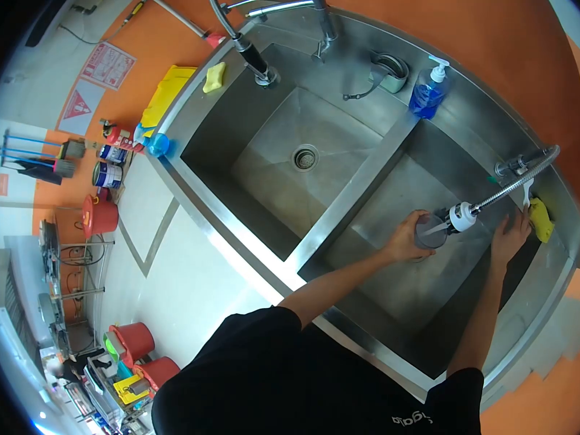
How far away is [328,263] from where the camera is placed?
72.4 cm

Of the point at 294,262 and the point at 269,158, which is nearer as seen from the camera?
the point at 294,262

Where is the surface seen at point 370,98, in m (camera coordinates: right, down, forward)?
(0.246, -0.379, 0.596)

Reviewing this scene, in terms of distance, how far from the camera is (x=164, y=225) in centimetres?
176.6

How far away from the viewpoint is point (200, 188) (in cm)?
62.2

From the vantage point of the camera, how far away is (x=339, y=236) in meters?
0.76

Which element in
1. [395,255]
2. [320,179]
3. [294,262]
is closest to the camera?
[395,255]

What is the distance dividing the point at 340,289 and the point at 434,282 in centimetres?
57.5

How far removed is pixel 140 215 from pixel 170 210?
509 millimetres

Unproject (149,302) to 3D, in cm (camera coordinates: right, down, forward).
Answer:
(-148.8, 86.5, 185.9)

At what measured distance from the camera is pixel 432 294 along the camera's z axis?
0.69 meters

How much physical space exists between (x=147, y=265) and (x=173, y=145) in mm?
1717

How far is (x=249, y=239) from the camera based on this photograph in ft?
1.81

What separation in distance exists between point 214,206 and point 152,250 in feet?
5.50

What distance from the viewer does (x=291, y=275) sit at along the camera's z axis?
1.720 ft

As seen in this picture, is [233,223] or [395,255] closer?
[395,255]

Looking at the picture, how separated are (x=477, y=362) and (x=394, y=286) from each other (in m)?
0.54

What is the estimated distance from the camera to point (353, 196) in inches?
19.18

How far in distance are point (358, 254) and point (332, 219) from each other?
330mm

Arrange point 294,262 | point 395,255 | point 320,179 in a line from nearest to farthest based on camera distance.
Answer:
1. point 395,255
2. point 294,262
3. point 320,179

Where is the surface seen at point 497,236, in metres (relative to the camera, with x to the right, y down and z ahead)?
(0.428, 0.039, 0.310)

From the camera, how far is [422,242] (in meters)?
0.41
